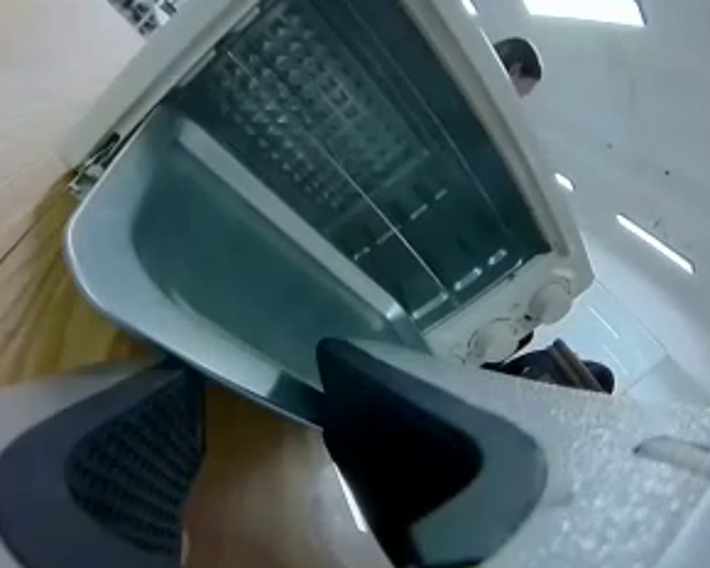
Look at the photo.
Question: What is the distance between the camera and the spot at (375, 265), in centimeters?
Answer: About 47.6 cm

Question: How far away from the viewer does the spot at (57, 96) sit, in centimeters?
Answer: About 21.4 cm

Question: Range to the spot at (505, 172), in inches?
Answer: About 11.1 in

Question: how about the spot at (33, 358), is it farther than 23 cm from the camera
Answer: No

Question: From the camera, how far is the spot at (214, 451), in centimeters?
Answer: About 21.5 cm

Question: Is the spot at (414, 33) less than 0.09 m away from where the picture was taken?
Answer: No

